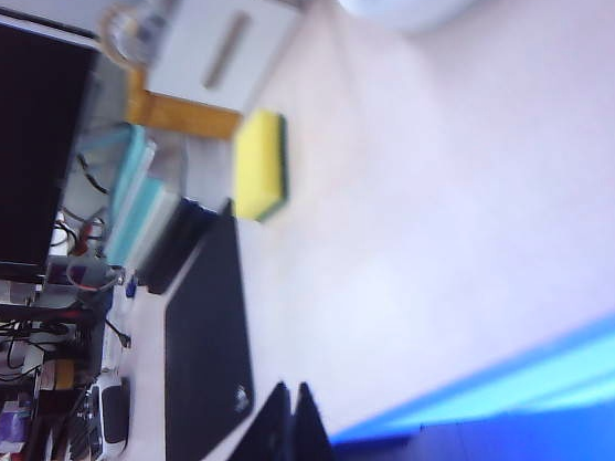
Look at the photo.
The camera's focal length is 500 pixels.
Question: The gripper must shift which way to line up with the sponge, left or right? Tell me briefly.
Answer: Confirmed: left.

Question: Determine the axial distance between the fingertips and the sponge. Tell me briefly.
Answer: About 0.406 m along the axis.

